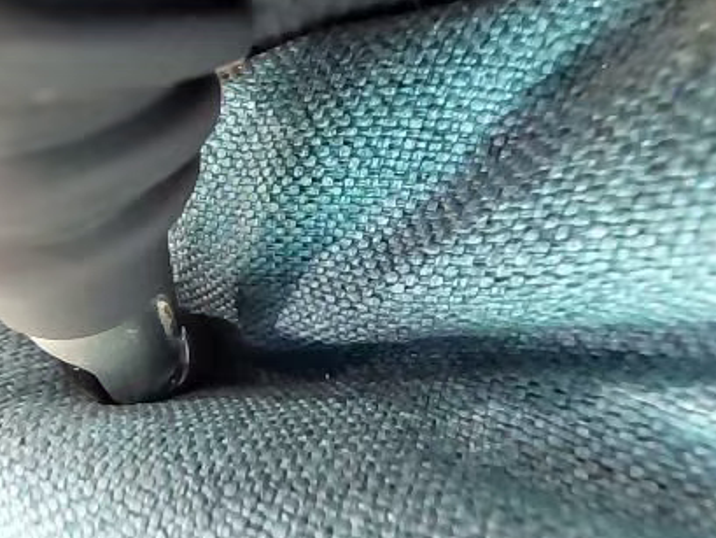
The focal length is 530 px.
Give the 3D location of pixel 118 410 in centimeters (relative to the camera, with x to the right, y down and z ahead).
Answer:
(-3.5, 2.1, 7.3)

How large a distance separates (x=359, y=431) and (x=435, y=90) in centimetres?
4.5

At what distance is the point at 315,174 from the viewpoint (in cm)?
7.6

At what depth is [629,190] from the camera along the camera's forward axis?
0.222ft

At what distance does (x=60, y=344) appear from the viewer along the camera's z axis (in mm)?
67

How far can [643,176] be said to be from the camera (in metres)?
0.07

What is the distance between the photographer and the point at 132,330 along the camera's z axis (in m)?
0.07

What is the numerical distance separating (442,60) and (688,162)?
3.1 centimetres

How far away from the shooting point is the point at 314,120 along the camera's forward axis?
0.07 metres

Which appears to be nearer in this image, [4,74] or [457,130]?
[4,74]

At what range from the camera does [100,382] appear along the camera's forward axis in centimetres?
7.6

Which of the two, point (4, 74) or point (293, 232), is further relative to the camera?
point (293, 232)

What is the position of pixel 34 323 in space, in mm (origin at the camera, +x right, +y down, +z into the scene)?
(-37, 6, 56)

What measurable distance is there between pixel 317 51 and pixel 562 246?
41mm

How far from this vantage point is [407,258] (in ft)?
0.24

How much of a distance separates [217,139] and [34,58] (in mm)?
44

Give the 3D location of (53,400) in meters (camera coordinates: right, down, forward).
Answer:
(-0.046, 0.020, 0.074)

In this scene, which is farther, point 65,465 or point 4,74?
point 65,465

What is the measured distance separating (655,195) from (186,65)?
0.179 ft

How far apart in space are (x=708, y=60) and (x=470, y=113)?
0.088 feet

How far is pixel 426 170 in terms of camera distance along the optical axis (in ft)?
0.24
